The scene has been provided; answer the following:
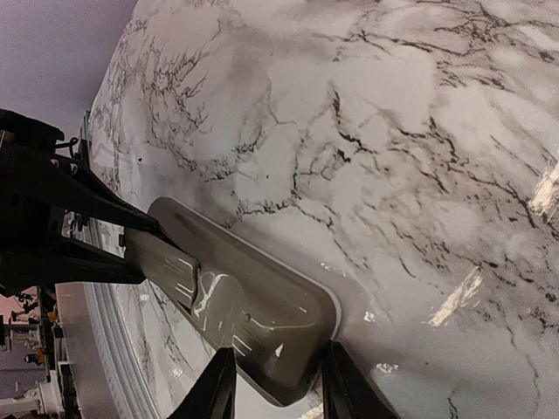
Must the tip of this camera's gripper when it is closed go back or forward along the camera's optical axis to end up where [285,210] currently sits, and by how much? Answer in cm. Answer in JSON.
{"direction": "forward", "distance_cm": 2.6}

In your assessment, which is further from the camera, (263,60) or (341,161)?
(263,60)

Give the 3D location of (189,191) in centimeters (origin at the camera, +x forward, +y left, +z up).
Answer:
(17.4, 4.9, 0.9)

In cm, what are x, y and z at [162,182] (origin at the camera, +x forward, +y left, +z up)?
(20.2, 7.7, 1.8)

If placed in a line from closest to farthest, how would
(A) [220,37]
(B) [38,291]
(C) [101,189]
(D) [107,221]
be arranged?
(D) [107,221] < (C) [101,189] < (A) [220,37] < (B) [38,291]

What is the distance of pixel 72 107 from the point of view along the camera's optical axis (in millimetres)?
530

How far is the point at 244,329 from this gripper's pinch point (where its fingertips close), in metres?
0.016

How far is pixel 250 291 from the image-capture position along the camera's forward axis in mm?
100

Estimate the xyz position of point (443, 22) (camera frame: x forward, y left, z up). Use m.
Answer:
(0.077, -0.058, 0.063)

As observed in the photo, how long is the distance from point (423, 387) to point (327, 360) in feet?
0.107

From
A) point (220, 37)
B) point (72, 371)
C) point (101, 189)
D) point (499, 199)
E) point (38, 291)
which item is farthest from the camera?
point (38, 291)

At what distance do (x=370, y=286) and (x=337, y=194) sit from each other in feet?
0.110

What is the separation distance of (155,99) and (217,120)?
11.5 centimetres

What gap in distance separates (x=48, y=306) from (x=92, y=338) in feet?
10.092

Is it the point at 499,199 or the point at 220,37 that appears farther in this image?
the point at 220,37

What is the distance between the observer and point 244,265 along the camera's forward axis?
107 mm

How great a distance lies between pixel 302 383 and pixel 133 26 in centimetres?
50.4

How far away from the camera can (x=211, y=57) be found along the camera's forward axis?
177 mm

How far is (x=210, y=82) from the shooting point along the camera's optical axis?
0.172 meters

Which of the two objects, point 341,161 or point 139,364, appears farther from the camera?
point 139,364

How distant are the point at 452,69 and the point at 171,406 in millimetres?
246

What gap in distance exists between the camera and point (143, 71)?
0.917 feet

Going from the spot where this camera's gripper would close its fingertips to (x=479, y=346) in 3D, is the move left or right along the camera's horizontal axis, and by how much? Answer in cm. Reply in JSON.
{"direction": "right", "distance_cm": 5.5}

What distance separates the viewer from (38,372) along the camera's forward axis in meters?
2.297

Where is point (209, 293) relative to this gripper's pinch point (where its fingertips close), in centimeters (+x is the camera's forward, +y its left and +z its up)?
(1.8, 2.7, 1.8)

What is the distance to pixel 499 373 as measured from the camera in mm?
57

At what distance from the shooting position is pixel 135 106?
27.6 cm
